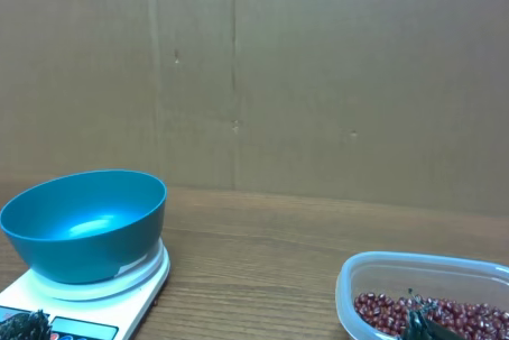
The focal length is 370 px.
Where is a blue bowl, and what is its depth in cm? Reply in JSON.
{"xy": [81, 224], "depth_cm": 45.0}
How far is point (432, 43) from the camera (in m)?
0.493
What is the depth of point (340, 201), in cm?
60.7
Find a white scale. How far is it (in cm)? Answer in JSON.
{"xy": [96, 312], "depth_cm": 34.1}
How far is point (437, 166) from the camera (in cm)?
55.1
